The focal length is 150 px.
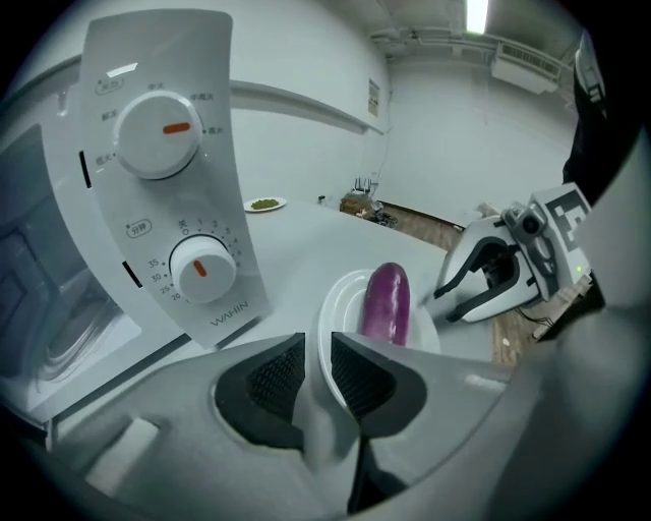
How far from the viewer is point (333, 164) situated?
1.887 metres

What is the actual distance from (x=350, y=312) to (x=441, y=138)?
11.258 feet

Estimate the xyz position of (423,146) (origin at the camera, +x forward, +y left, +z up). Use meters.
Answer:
(2.123, -1.864, 2.042)

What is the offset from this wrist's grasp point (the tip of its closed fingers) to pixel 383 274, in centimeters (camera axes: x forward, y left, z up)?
(4.6, -5.9, 3.6)

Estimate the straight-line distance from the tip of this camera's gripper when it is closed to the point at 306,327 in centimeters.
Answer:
6.1

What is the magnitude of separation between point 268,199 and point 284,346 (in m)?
0.546

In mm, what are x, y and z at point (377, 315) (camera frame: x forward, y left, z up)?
(127, -50, -51)

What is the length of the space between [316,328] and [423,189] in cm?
329.5

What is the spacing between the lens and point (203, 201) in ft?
0.239

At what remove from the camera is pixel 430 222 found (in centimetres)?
258.8

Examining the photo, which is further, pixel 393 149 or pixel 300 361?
pixel 393 149

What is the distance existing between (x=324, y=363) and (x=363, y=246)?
0.224 m

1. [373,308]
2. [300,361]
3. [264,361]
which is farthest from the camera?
[373,308]

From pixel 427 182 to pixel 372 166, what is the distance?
3.578 ft

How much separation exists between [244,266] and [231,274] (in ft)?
0.081

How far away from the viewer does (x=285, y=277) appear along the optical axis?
0.733 feet

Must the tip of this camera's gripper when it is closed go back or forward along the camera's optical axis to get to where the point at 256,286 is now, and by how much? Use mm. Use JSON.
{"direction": "forward", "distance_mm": 22}

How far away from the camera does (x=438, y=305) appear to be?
0.591ft

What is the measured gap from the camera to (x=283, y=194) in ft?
4.901

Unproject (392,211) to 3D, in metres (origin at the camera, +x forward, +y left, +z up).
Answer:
(2.877, -1.433, 0.950)

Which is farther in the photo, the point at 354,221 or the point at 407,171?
the point at 407,171

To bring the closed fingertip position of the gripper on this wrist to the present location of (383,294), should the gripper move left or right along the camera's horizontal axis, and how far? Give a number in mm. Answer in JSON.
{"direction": "right", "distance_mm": 52}

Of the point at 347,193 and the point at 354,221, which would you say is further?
the point at 347,193

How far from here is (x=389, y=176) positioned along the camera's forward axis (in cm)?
274.9

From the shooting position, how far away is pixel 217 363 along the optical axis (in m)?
0.057

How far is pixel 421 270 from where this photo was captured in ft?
0.793

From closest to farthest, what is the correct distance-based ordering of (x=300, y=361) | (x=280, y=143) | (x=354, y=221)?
(x=300, y=361) < (x=354, y=221) < (x=280, y=143)
